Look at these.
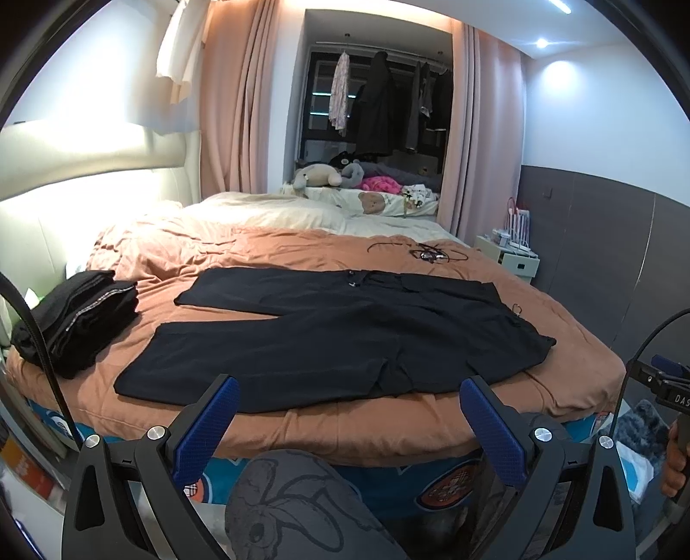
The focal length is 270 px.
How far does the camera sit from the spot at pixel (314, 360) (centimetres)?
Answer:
42.7 centimetres
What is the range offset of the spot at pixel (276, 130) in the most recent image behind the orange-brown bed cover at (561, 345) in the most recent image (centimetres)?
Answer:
99.4 centimetres
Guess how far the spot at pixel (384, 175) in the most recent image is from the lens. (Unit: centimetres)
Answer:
192.8 centimetres
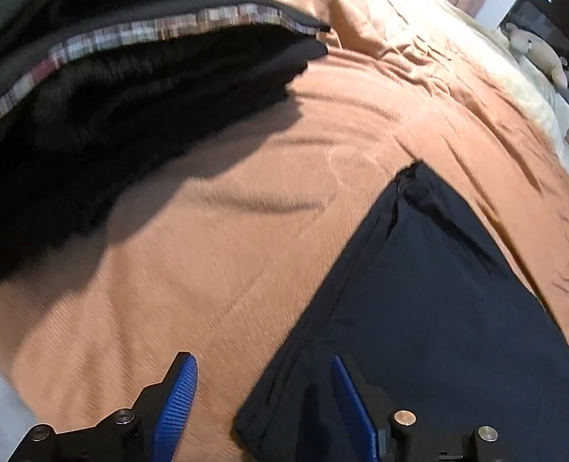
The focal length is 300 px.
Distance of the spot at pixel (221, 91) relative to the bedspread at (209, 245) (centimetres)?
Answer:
8.4 centimetres
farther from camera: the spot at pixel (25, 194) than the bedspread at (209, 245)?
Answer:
no
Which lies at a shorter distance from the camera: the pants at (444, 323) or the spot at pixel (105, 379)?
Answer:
the spot at pixel (105, 379)
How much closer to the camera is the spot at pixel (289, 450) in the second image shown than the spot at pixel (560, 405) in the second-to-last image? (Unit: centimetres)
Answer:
23.5 centimetres
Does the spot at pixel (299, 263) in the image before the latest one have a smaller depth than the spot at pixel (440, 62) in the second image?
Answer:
no
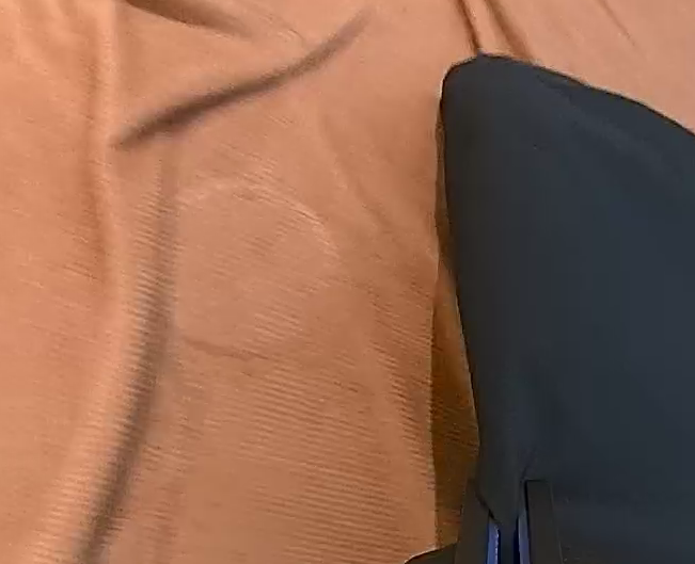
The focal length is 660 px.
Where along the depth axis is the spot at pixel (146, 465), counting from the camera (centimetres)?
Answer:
14.9 centimetres
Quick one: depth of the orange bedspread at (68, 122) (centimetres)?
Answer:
17.1 centimetres
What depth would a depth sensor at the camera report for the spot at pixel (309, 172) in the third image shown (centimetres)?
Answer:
19.6 centimetres
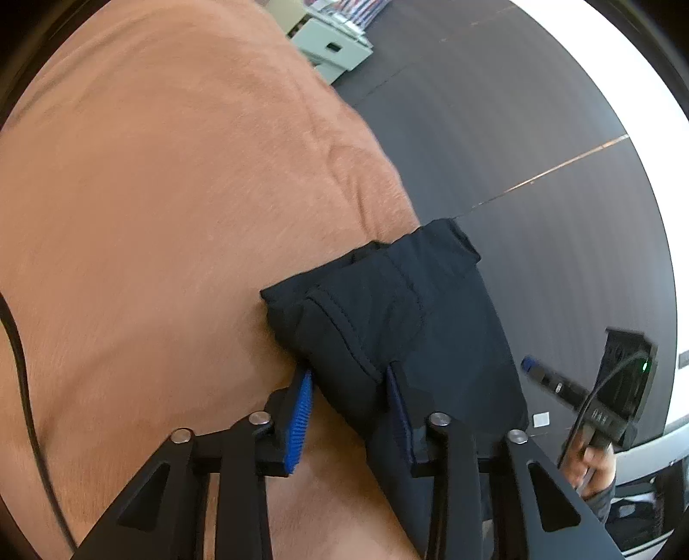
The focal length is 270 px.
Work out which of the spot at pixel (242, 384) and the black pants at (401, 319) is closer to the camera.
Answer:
the spot at pixel (242, 384)
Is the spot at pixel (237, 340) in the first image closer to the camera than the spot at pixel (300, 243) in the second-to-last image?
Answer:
no
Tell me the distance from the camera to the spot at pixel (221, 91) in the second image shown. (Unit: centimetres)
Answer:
14.5 centimetres
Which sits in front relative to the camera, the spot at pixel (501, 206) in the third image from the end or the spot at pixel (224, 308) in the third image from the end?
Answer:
the spot at pixel (224, 308) in the third image from the end
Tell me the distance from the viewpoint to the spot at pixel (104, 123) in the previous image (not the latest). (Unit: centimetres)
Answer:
17.3 centimetres
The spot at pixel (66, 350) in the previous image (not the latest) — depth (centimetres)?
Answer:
15.1 centimetres
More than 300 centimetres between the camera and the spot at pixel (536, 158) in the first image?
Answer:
no
